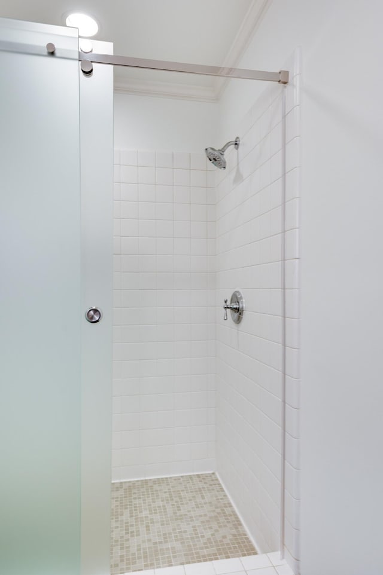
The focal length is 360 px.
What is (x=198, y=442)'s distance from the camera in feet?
7.61

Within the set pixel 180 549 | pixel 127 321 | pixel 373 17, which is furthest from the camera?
pixel 127 321

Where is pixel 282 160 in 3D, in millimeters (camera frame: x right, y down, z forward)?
(351, -493, 1381)

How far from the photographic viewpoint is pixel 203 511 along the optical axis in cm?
188

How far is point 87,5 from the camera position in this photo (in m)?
1.61

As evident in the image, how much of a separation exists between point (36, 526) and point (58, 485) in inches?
5.4

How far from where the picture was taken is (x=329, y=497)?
1.10 m

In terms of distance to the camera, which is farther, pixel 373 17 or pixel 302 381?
pixel 302 381

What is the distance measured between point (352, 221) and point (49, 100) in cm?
103

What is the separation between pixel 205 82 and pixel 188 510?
8.17 feet

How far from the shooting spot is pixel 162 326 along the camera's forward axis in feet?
7.47

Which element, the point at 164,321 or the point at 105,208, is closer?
the point at 105,208

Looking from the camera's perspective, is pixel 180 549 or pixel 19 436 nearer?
pixel 19 436

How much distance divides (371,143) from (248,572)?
145 cm

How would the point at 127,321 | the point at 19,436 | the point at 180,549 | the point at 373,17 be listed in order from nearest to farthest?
the point at 373,17
the point at 19,436
the point at 180,549
the point at 127,321

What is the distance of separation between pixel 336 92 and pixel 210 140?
54.8 inches

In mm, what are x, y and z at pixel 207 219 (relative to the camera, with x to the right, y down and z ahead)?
(108, -446, 2340)

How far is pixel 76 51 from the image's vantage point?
119 centimetres

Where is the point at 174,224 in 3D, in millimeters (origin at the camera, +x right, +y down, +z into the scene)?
(-109, -405, 2287)

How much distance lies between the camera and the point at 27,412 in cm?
115

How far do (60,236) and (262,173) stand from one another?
0.92 metres

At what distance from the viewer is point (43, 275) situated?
1168 mm

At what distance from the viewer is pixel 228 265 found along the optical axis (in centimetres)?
209
